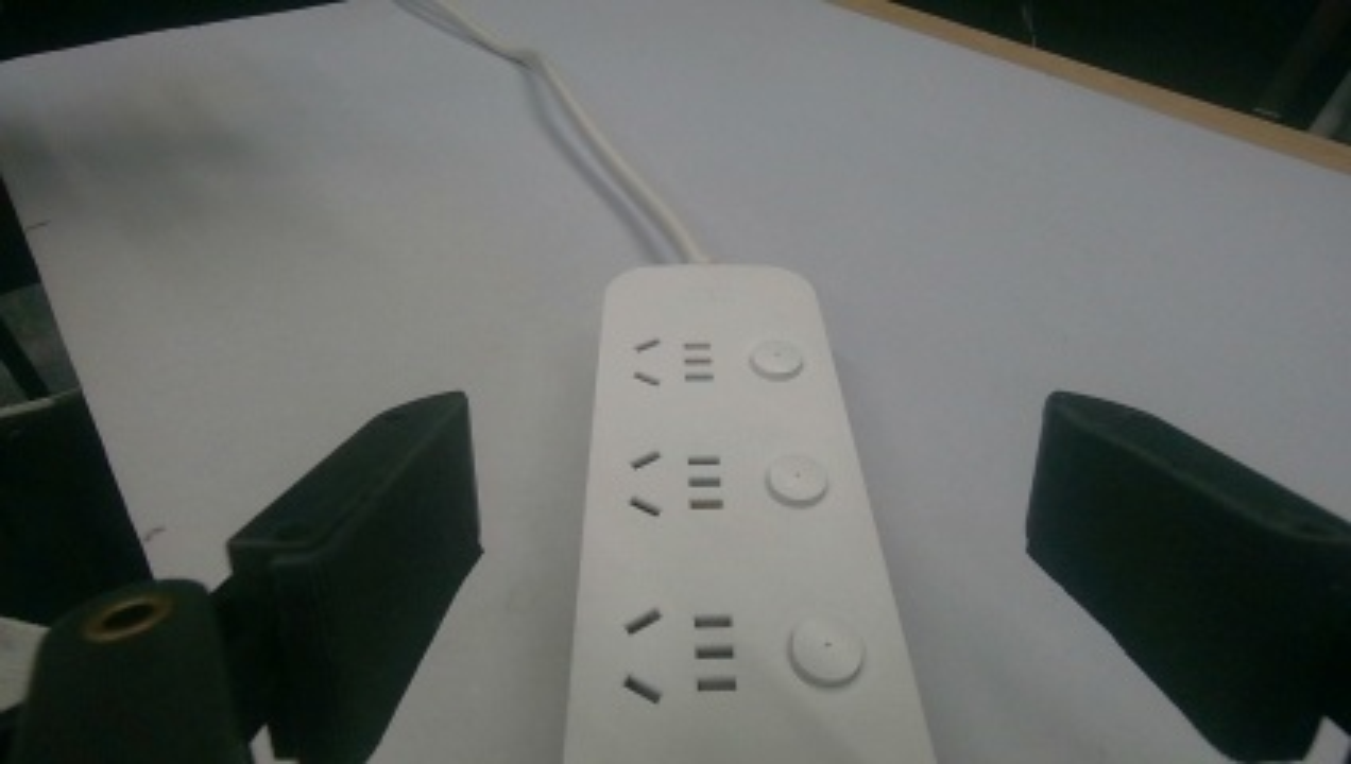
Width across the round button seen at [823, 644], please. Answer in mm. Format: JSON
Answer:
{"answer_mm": 15}
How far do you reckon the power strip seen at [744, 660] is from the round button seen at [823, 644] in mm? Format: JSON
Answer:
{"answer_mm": 16}
